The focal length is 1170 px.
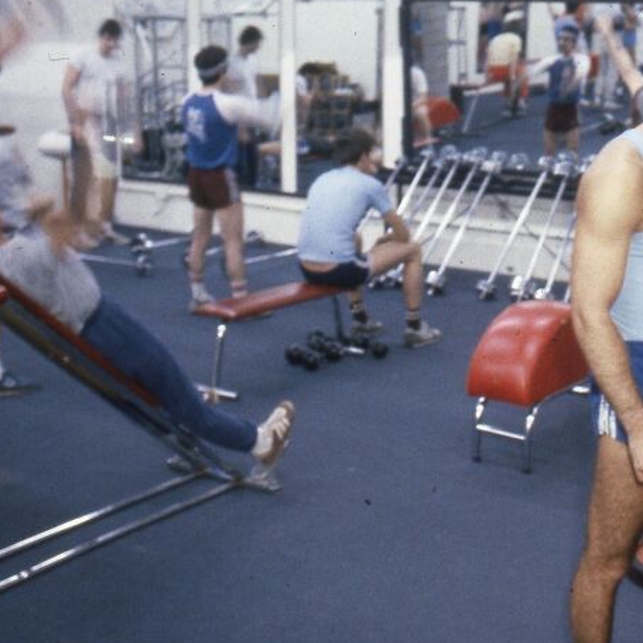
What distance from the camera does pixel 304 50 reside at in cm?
918

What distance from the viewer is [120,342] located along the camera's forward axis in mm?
4065

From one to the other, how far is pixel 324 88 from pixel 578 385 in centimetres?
494

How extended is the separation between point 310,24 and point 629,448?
23.6 feet

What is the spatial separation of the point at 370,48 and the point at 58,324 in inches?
243

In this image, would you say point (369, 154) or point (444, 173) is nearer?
point (369, 154)

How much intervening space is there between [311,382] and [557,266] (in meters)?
2.17

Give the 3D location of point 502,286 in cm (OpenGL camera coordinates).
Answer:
(124, 24, -799)

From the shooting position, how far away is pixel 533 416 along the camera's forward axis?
15.3 feet

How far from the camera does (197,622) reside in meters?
3.52

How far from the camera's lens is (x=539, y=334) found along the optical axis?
4.65 metres

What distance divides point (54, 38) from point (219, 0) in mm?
1385

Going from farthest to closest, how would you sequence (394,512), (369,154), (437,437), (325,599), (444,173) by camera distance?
(444,173) → (369,154) → (437,437) → (394,512) → (325,599)

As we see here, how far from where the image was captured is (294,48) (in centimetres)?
905

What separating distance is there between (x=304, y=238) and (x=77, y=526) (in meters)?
2.35

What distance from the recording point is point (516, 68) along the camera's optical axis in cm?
1053

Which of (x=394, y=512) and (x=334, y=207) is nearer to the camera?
(x=394, y=512)

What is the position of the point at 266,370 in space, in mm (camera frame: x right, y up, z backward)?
(-286, -257, -6091)

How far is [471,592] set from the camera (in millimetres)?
3679

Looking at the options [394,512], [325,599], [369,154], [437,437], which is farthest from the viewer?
[369,154]

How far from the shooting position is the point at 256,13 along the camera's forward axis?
927cm

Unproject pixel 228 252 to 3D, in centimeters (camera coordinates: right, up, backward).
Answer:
(-56, 42, -710)

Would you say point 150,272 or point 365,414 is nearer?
point 365,414
